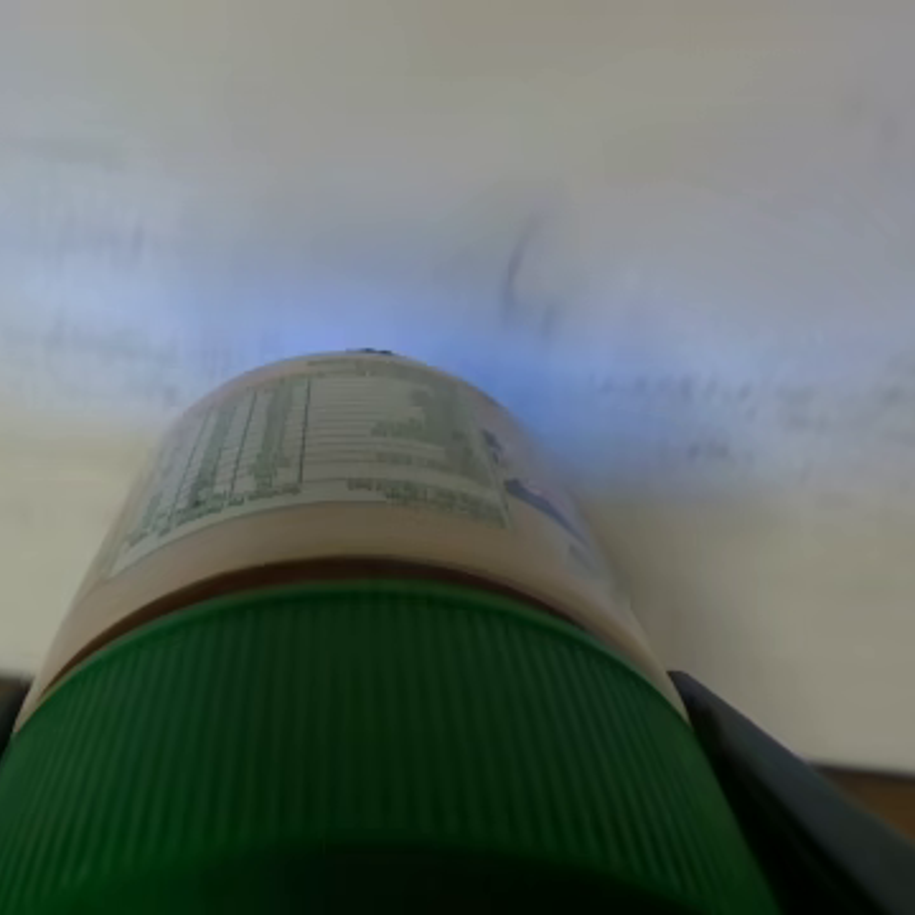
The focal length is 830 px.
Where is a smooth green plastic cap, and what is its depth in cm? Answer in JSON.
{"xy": [341, 745], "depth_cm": 5.1}
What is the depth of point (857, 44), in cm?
10.1
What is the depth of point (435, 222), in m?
0.126
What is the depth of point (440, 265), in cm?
13.2
